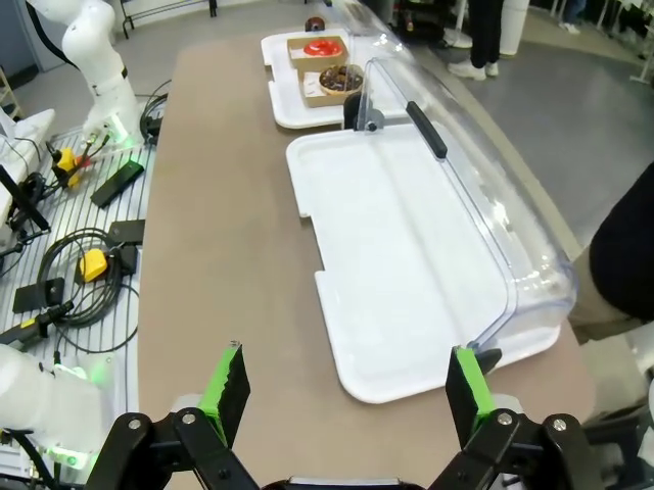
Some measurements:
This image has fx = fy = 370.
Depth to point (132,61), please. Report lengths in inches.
107.0 in.
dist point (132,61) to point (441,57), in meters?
2.709 m.
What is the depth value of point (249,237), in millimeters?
542 mm.
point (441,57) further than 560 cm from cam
No.
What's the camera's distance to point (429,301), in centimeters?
46.9 cm.
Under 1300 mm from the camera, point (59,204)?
Yes.
